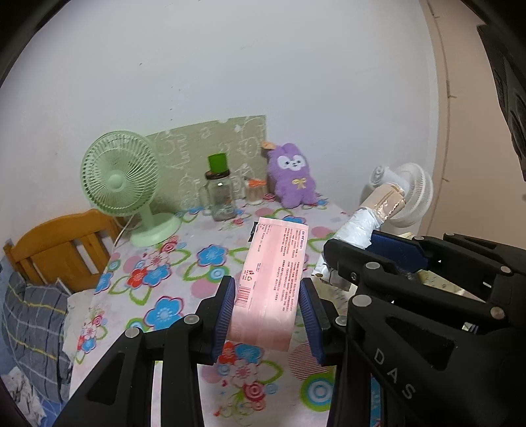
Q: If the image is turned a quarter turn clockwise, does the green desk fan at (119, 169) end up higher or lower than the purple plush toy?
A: higher
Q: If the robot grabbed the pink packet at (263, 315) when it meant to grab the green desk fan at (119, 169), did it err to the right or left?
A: right
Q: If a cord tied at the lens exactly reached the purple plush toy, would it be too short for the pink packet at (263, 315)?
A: no
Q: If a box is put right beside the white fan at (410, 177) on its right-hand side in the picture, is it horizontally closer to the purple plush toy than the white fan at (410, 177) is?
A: no
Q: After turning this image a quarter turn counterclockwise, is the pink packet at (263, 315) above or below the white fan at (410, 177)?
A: below
